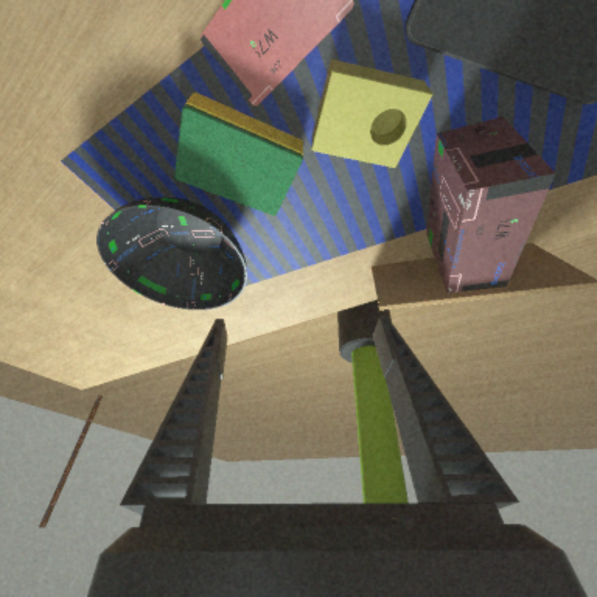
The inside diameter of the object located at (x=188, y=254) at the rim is 13.8 cm.
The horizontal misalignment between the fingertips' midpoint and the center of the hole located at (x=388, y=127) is 5.9 cm.
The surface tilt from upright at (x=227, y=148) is 90°.
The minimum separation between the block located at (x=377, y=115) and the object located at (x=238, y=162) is 0.8 cm.
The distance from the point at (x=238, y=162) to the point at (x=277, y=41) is 7.9 cm.
